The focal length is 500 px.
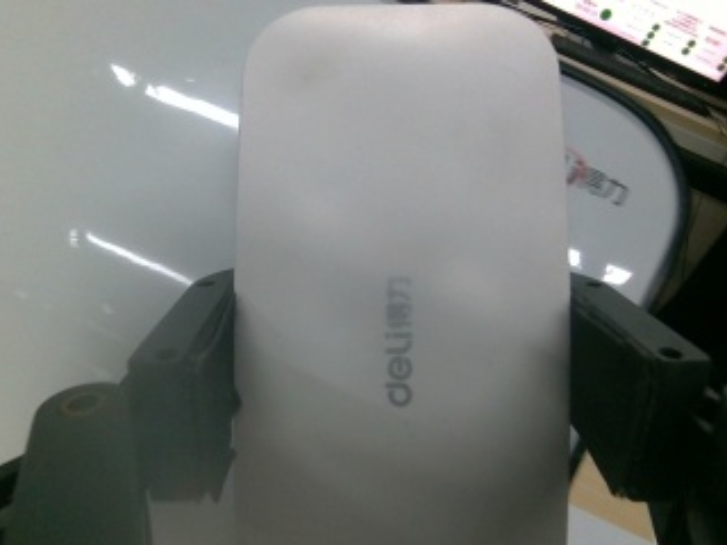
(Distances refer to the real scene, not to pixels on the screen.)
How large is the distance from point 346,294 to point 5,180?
0.11 metres

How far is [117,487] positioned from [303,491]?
4.2 cm

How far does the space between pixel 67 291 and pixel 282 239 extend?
0.264 ft

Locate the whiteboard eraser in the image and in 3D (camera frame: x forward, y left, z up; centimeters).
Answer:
[398,296], at (8.5, -0.6, -0.4)

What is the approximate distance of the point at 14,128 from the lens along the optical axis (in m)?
0.13

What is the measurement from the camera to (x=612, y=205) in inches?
4.53

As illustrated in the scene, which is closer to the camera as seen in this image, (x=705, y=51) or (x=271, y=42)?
(x=271, y=42)

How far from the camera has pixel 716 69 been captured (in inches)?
49.25

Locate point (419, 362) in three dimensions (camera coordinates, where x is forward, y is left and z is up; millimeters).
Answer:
(85, -9, -15)

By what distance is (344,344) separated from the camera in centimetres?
8.5

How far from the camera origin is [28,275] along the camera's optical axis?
5.16 inches

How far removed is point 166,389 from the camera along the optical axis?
0.07 m

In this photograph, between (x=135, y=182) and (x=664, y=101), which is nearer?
(x=135, y=182)

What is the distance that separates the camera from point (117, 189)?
0.13 meters

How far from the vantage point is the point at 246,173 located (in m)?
0.09

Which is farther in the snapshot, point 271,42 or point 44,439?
point 271,42

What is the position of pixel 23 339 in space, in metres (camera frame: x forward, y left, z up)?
(0.132, 0.093, -0.018)
